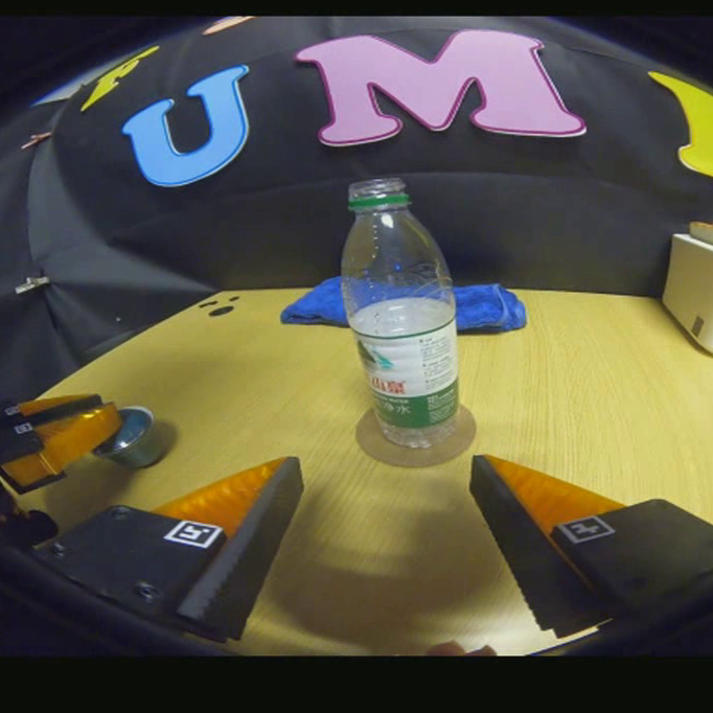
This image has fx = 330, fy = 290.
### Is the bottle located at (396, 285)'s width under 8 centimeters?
Yep

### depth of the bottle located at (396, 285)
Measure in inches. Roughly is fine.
7 inches

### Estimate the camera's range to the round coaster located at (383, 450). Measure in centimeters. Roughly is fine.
24 centimeters

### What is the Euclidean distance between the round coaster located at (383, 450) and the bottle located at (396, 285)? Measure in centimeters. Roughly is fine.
14 centimeters

